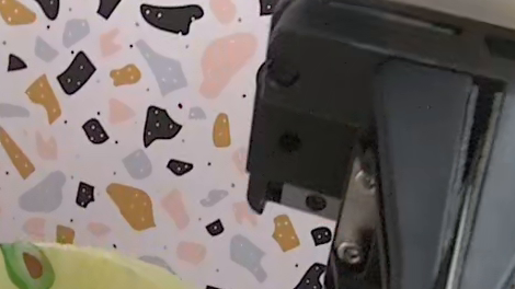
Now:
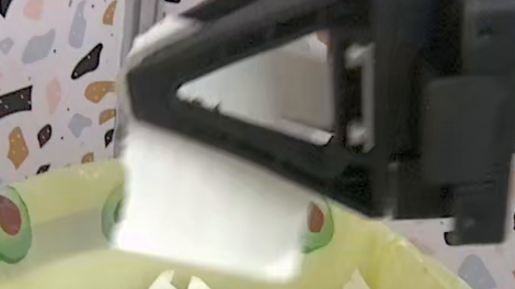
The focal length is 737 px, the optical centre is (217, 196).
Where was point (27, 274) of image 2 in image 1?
out of view
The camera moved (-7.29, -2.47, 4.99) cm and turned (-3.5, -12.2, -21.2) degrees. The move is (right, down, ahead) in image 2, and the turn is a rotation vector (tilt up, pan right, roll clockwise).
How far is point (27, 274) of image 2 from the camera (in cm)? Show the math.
Match in image 1: out of view, so can't triangulate
Estimated depth: about 38.6 cm
